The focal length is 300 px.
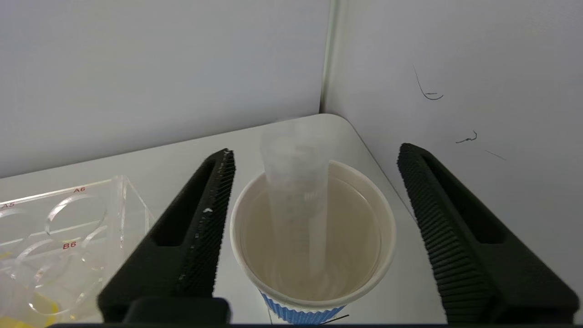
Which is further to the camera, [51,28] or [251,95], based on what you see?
[251,95]

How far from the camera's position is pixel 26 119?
0.248 metres

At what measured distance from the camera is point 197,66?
266 mm

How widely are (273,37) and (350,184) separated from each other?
177mm

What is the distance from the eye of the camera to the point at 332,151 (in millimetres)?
296

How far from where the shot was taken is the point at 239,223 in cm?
14.3

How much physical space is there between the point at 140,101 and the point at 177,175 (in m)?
0.075

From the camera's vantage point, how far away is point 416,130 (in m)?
0.212

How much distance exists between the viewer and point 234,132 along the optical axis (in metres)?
0.312

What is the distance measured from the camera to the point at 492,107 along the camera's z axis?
0.149m

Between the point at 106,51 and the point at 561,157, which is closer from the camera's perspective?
the point at 561,157

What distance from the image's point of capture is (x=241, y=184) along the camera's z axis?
267 mm

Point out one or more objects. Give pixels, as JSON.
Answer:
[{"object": "empty clear tube", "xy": [296, 191]}]

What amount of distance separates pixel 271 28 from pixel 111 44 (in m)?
0.130

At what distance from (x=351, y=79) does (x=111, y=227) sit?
9.14 inches

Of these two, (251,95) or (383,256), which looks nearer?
(383,256)

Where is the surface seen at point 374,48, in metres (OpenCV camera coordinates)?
(0.064, -0.095, 0.236)

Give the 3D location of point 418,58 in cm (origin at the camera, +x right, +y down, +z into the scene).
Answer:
(8.1, -7.1, 19.1)
